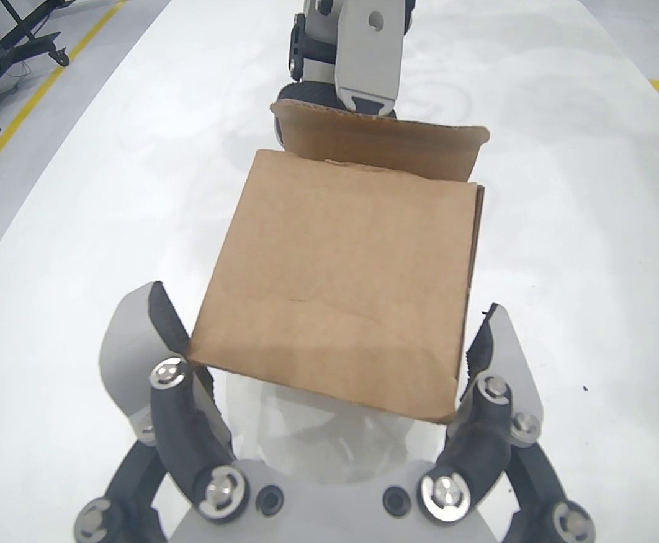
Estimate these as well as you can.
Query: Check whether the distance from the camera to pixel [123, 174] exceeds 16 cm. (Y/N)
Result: Y
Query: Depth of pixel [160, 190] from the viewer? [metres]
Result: About 0.238 m.
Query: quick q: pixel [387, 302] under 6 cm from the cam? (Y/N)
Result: N
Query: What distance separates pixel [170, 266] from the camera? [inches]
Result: That's 7.9 in.
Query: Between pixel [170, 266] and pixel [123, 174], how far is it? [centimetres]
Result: Approximately 11.3 cm.
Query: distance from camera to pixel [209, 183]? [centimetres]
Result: That's 23.7 cm.
